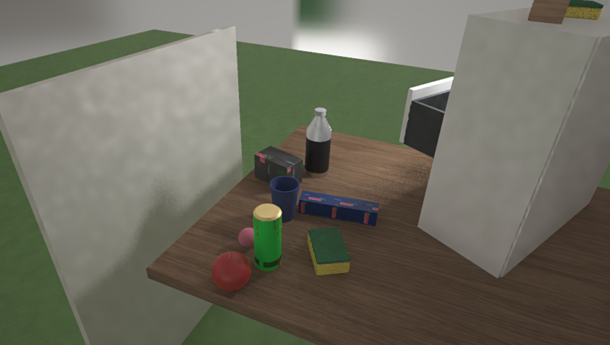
The sponge at column 328, row 251 appears at a camera distance of 30.7 inches.
Seen from the camera, the can at column 267, row 236 lies at a depth of 28.5 inches.
For the cup at column 285, row 197 versus the bottle at column 318, row 145, the deeper object is the bottle.
The direct distance between the can at column 267, row 236 and the cup at column 285, row 197 works out to 6.2 inches.
The point at column 181, row 341 sits 58.2 inches from the camera.
Between the bottle at column 318, row 145 and the sponge at column 328, row 251, the distance is 13.5 inches.
The distance from the camera to the point at column 522, row 241 is 30.2 inches.
